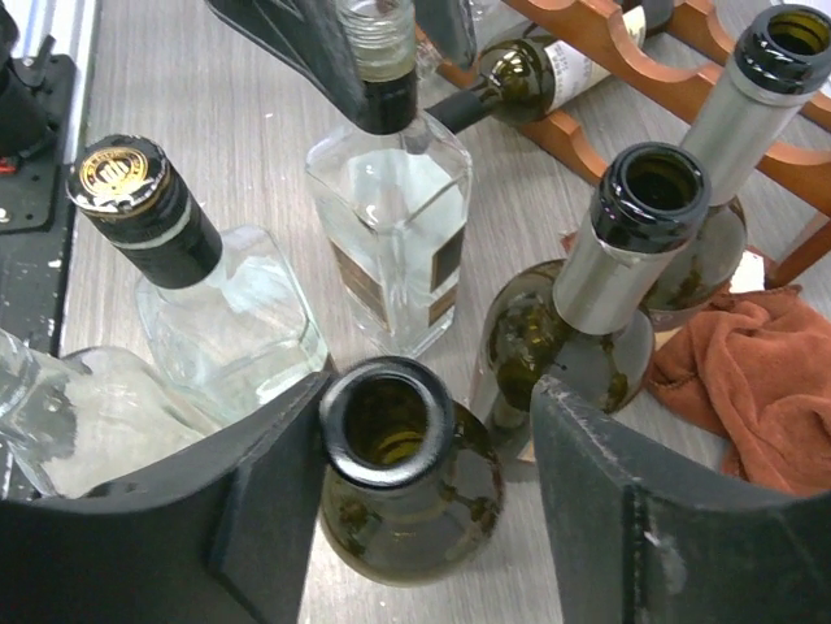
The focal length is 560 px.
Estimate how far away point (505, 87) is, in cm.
44.3
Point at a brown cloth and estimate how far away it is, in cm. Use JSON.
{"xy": [761, 373], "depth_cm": 37.7}
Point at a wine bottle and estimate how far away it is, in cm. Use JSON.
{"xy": [788, 46], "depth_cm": 16.9}
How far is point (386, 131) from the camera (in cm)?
23.4
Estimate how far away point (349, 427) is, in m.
0.12
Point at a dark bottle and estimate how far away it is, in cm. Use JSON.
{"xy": [566, 321], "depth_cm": 20.2}
